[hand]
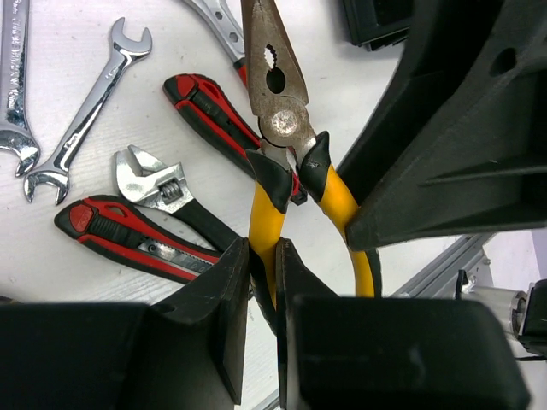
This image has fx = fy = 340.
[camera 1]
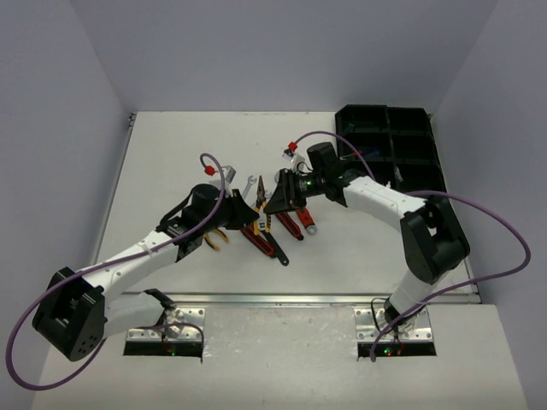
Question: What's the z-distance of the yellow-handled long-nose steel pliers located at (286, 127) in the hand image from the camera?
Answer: Roughly 5.0 inches.

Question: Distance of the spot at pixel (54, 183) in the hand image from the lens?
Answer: Maybe 8.4 inches.

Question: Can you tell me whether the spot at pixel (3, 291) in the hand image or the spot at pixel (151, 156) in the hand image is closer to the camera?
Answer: That would be the spot at pixel (3, 291) in the hand image.

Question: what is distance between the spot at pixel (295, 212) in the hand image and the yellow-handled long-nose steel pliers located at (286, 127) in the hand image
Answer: Approximately 8.3 inches.

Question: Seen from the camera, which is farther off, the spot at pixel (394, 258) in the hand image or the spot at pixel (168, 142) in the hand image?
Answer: The spot at pixel (394, 258) in the hand image.

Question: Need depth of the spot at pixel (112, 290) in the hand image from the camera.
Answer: 9.2 inches, roughly.

